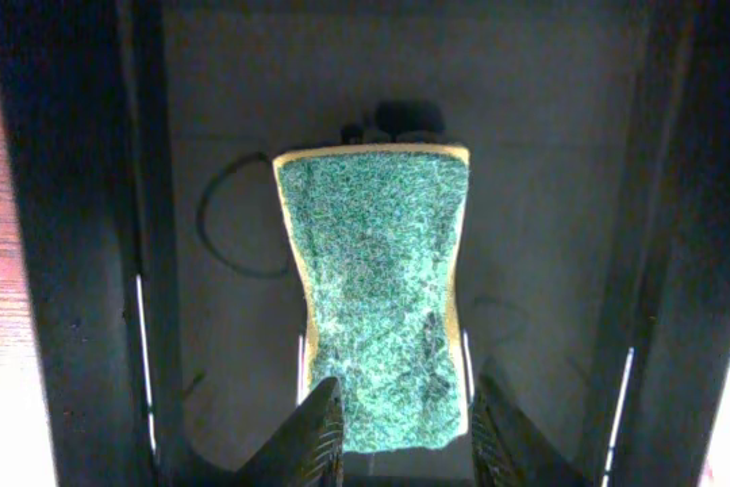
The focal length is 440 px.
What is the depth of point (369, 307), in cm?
12.3
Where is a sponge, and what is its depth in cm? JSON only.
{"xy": [372, 196], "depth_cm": 11.4}
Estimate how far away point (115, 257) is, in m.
0.135
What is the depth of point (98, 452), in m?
0.134
